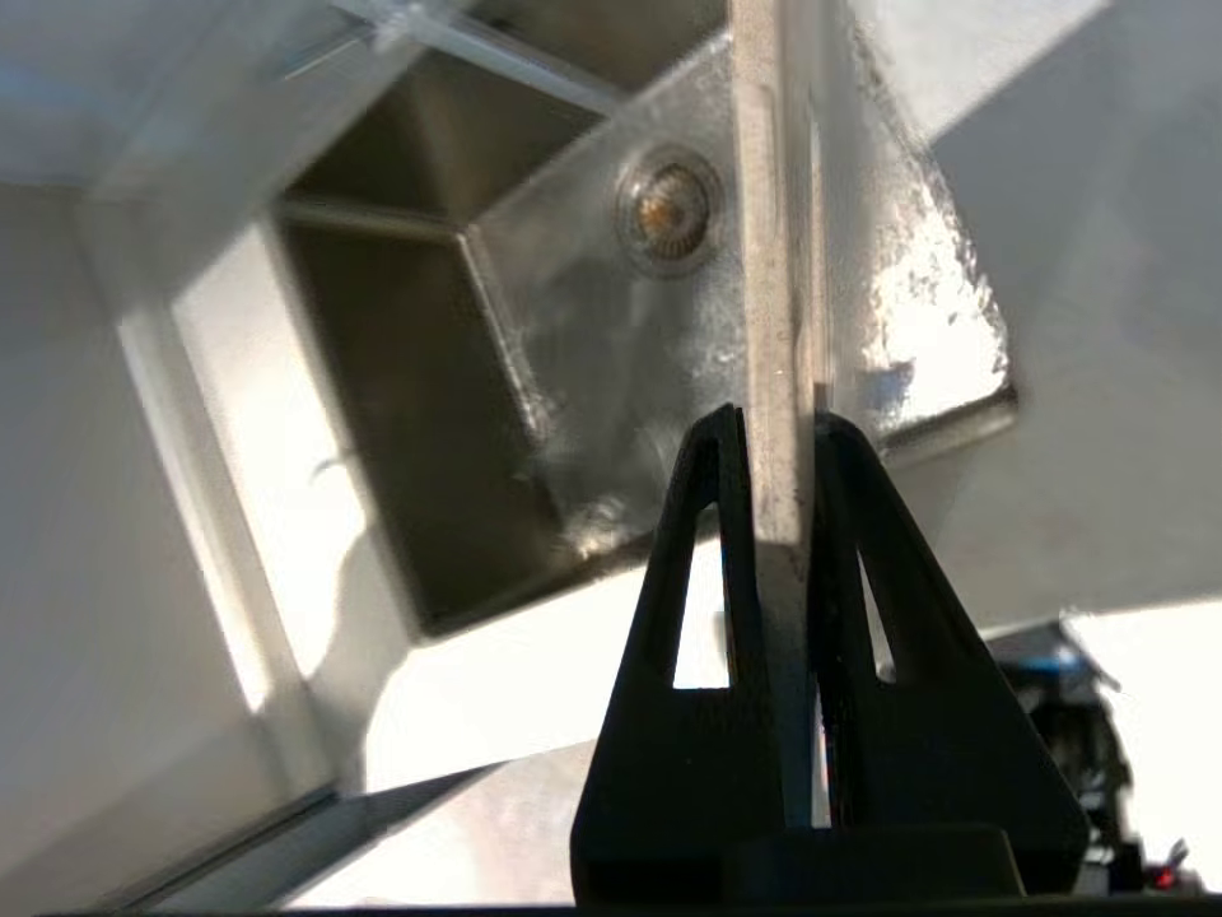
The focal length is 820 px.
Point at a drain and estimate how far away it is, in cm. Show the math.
Location: (672, 186)
Opposite edges: (669, 147), (669, 275)
Size in the image = 275 − 147 = 128 px
Real size ≈ 11.1 cm
Depth = focal length × real size ÷ size in the image = 820 × 11.1 ÷ 128 = 71.1 cm
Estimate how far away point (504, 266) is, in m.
0.825
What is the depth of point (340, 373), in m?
0.689
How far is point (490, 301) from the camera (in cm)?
83.8
